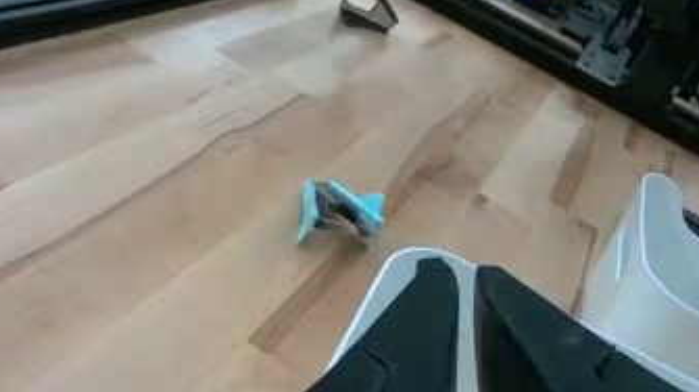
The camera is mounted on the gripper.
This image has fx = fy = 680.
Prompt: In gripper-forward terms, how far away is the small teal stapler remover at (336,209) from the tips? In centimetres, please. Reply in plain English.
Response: The gripper's remaining advance to be level with the small teal stapler remover at (336,209) is 24.7cm.

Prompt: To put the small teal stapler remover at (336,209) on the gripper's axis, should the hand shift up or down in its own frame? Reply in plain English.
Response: For pointing at the small teal stapler remover at (336,209), the required vertical shift in the gripper's frame is down.

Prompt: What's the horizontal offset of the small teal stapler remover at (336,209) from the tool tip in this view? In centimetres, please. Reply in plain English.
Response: Measured left/right from the fingertips, the small teal stapler remover at (336,209) sits 4.8cm to the left.

